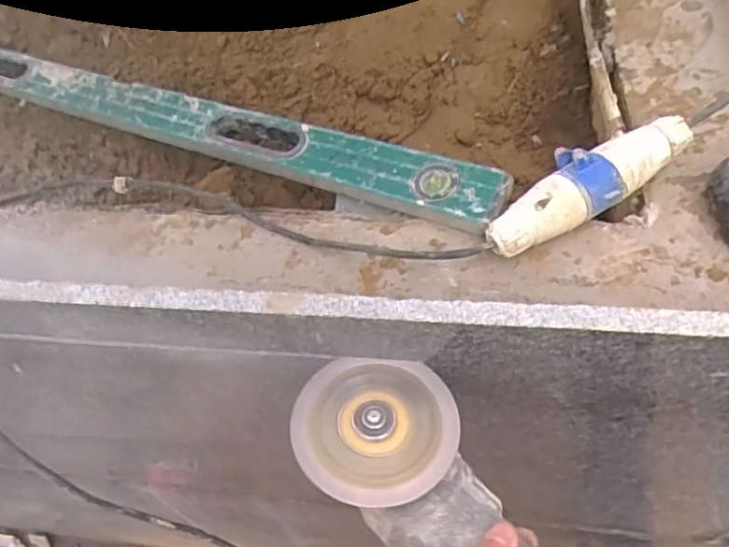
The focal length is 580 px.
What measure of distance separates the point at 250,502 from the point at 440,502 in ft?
1.80

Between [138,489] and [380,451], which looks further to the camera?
[138,489]

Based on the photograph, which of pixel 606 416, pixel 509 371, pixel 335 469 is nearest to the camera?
pixel 335 469

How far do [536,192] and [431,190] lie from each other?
9.3 cm

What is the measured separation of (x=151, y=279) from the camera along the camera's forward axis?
1.736ft

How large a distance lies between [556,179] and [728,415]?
0.22m

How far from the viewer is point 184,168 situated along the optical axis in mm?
749

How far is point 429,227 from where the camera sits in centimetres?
54.4

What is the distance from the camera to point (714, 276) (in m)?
0.49

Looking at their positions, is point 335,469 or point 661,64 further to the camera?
point 661,64

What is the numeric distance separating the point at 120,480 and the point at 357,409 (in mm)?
647

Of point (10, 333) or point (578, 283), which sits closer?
point (10, 333)

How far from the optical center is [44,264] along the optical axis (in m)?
0.55

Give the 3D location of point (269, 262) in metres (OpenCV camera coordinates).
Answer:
(-0.088, -0.010, 0.536)

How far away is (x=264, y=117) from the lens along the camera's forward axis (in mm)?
626

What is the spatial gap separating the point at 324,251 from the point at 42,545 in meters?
1.27

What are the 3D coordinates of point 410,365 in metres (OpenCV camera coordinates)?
(0.032, 0.064, 0.408)

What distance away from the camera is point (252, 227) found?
0.56 metres

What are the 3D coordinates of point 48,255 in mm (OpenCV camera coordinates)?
(-310, -17, 557)

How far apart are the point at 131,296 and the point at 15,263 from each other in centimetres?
24.3

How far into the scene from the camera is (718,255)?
496 mm

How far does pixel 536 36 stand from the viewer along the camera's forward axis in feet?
2.84

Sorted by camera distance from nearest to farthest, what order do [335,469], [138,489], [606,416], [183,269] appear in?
[335,469] < [606,416] < [183,269] < [138,489]
